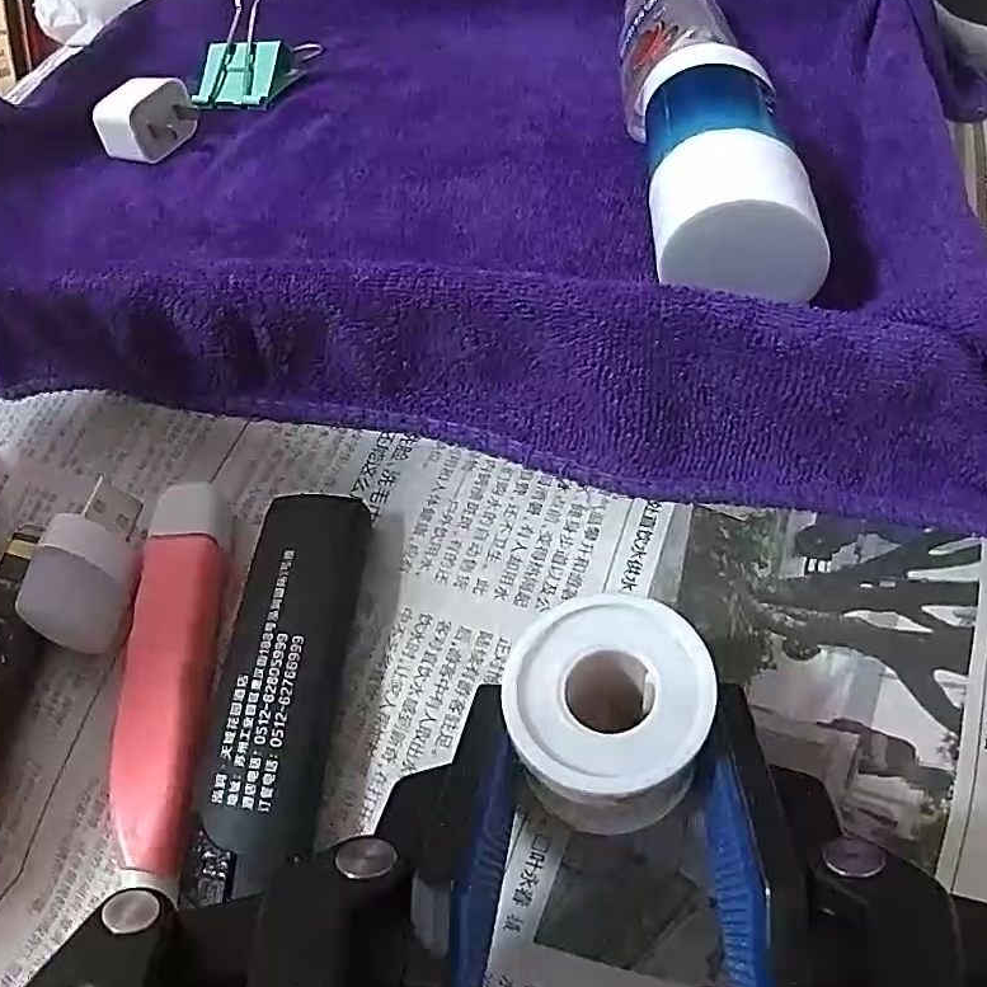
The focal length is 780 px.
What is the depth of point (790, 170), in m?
0.15
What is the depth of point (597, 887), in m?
0.11
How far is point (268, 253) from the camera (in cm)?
18.9
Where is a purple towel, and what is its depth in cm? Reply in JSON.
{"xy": [300, 241], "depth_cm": 19.1}
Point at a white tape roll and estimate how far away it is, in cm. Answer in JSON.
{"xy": [610, 689], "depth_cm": 11.1}
